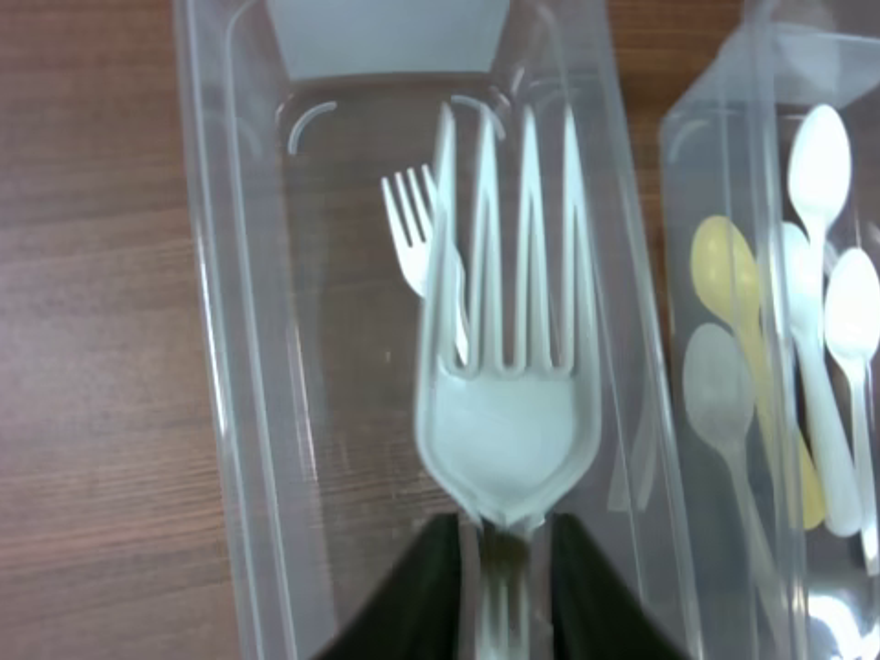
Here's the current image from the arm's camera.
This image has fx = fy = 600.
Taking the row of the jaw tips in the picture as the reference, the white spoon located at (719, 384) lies above it.
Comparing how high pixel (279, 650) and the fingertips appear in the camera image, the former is lower.
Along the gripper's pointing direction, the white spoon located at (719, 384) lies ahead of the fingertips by 7.2 inches.
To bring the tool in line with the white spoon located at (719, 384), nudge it right.
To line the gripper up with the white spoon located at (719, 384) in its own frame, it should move 4.1 inches to the right and 3.2 inches down.
